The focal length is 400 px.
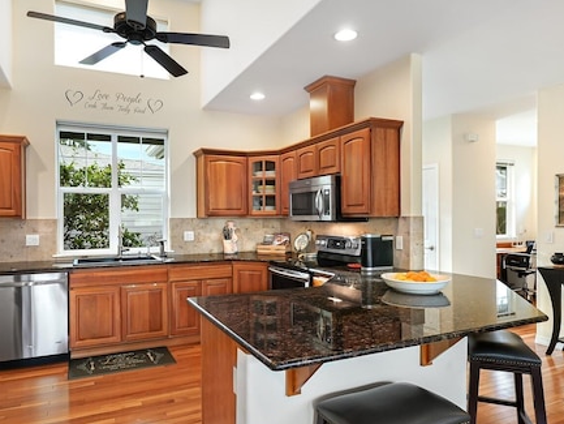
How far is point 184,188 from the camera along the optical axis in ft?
16.0

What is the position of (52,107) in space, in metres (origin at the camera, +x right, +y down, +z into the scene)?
(-2.51, -1.14, 4.24)

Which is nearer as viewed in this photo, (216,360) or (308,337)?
(308,337)

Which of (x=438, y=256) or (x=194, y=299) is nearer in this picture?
(x=194, y=299)

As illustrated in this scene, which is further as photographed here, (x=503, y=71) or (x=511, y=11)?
(x=503, y=71)

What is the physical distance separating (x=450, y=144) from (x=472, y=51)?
2272mm

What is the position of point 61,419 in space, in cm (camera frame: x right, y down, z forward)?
(-148, 139, 250)

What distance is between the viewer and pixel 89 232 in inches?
176

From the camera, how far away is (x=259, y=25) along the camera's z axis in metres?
3.47

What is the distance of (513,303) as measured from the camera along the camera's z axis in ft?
6.66

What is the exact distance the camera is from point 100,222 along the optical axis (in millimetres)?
4564

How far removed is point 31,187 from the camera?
4.10m

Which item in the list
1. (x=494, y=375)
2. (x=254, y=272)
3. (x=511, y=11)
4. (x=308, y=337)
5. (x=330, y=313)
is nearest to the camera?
(x=308, y=337)

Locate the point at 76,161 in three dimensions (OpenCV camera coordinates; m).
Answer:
(-2.38, -0.58, 4.47)

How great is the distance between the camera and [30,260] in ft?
13.2

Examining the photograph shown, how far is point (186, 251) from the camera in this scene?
487 centimetres

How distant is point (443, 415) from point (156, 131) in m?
4.35

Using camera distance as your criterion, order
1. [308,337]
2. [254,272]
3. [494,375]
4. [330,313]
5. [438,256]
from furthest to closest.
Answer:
[438,256] → [254,272] → [494,375] → [330,313] → [308,337]

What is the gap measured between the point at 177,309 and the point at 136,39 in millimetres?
2555

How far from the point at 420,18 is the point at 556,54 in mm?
1562

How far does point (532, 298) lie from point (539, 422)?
5877 millimetres

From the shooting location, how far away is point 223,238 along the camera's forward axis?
5.03m

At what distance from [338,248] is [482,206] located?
3082 mm
